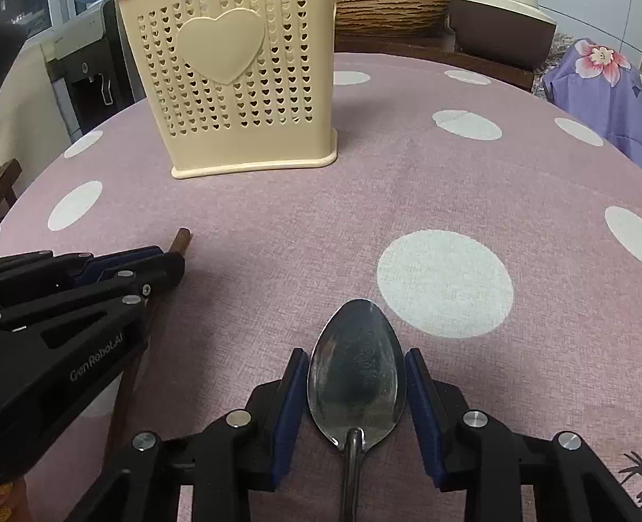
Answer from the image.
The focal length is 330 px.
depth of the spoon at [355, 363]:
5 in
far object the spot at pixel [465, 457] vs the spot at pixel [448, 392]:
the spot at pixel [448, 392]
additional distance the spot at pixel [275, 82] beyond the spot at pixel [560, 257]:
1 in
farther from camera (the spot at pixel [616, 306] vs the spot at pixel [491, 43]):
the spot at pixel [491, 43]
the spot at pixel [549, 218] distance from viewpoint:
7 in
